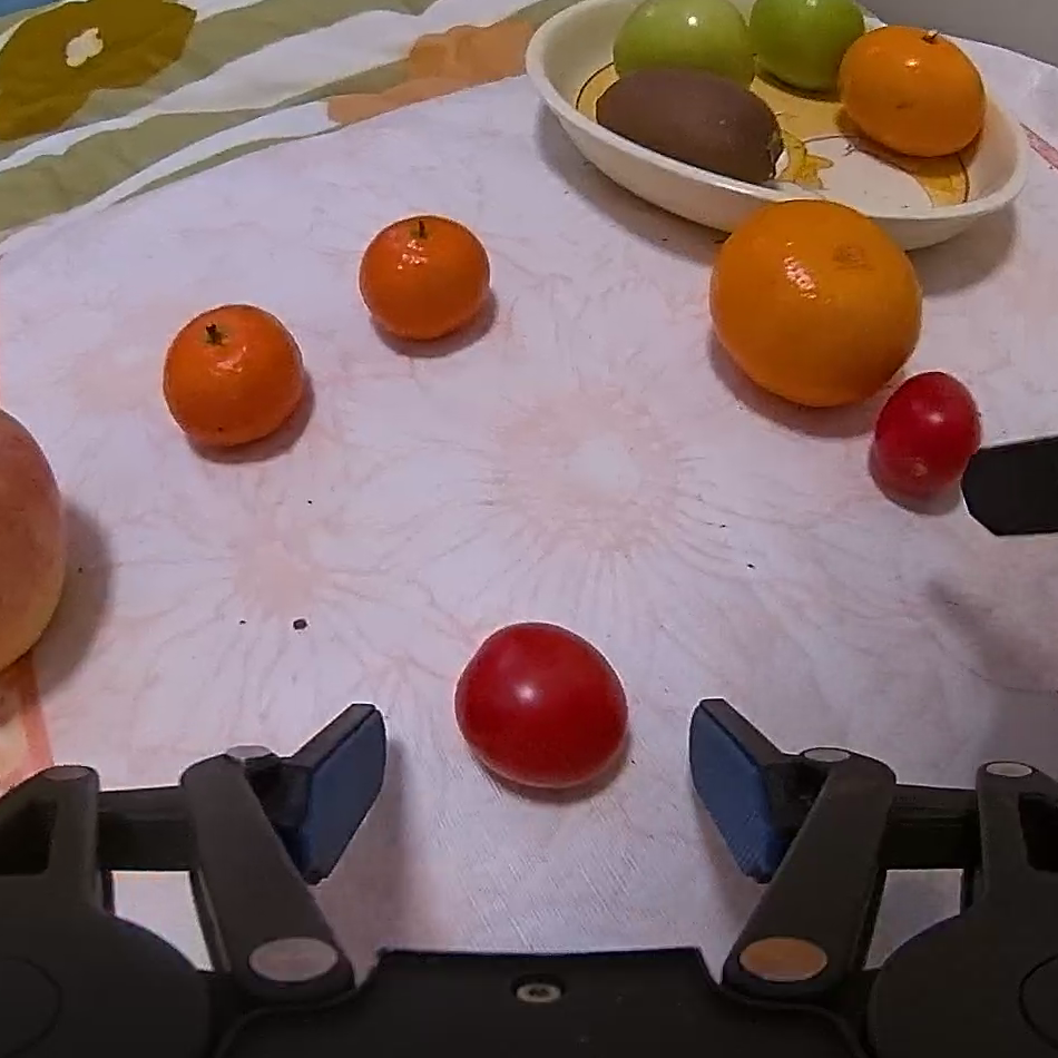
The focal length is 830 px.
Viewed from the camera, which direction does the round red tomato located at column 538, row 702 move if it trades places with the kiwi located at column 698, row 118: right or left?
right
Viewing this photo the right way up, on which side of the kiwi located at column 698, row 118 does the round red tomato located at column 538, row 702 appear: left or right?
left
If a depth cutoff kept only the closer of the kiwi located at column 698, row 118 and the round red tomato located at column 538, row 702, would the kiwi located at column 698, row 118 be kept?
no
